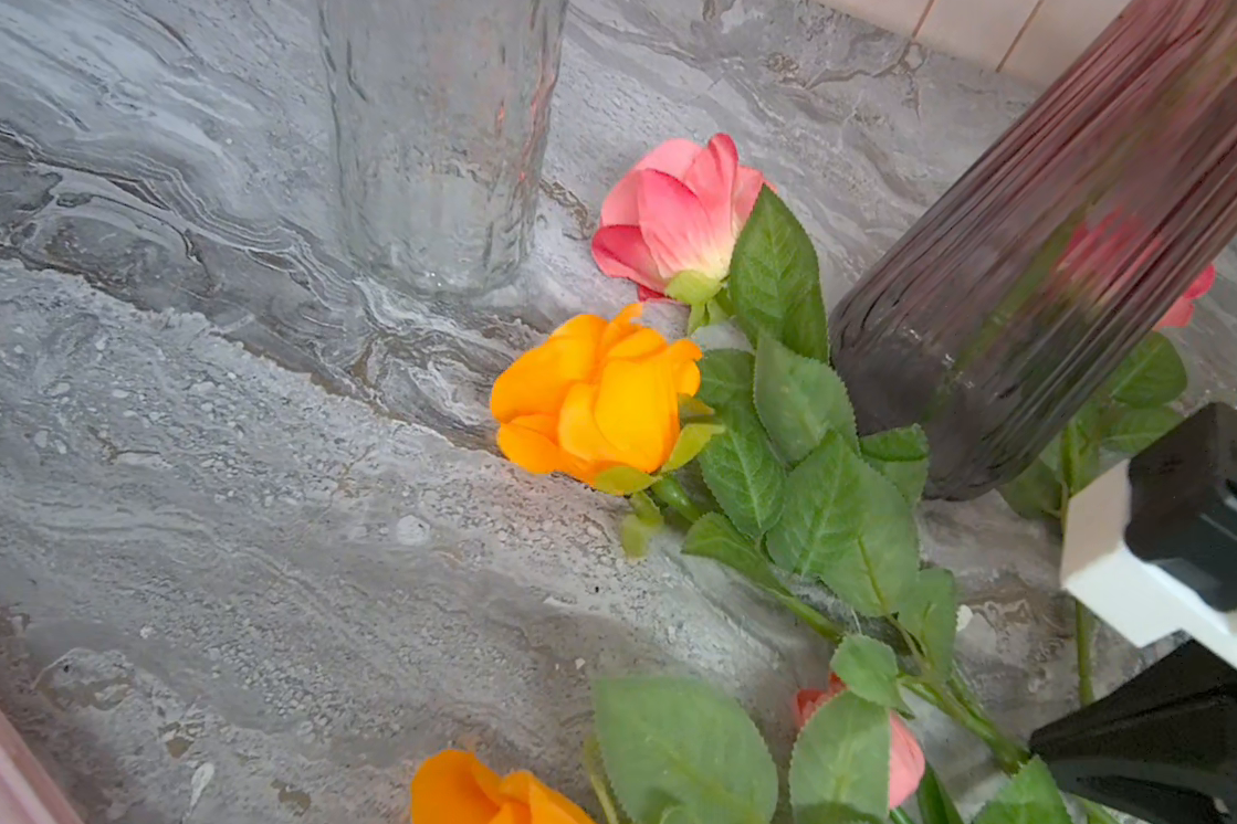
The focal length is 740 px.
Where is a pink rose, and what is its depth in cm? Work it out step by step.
Location: (675, 211)
Edges: (613, 188), (736, 239)
Apparent size = √((736 - 613)² + (239 - 188)²) = 133 px
Real size ≈ 5.2 cm
Depth = focal length × real size / apparent size = 740 × 5.2 / 133 = 28.9 cm
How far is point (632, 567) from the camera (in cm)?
26.7
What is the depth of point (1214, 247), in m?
0.22
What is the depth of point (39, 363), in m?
0.23
